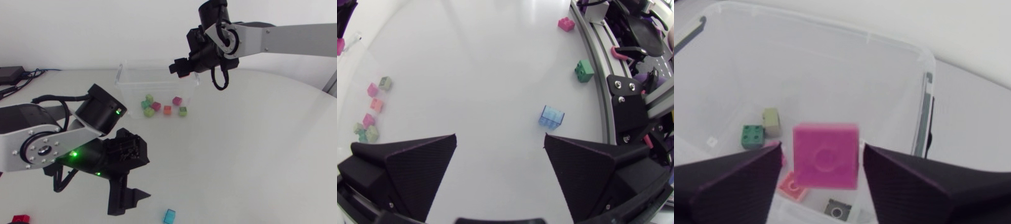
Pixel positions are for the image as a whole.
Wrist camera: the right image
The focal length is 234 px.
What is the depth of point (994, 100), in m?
0.397
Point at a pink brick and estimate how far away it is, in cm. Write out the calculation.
Pixel: (827, 161)
Edge pixels: (793, 156), (858, 156)
Size in pixels = 858 − 793 = 65 px
True size ≈ 3.5 cm
Distance = focal length × true size ÷ size in pixels = 234 × 3.5 ÷ 65 = 12.6 cm
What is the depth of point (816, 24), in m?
0.245
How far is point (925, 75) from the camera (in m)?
0.200
